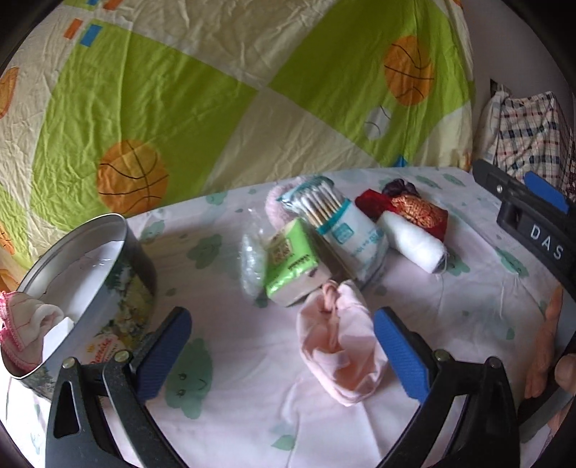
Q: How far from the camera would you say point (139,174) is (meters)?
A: About 0.302 m
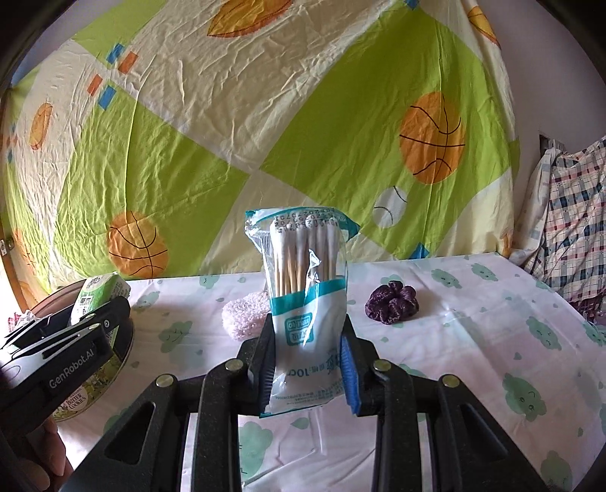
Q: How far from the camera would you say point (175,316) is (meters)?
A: About 0.297 m
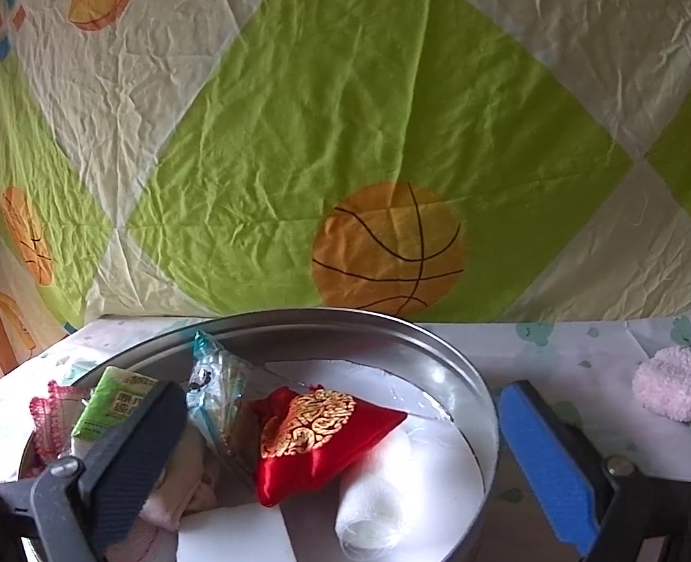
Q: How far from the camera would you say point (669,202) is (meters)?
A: About 0.291 m
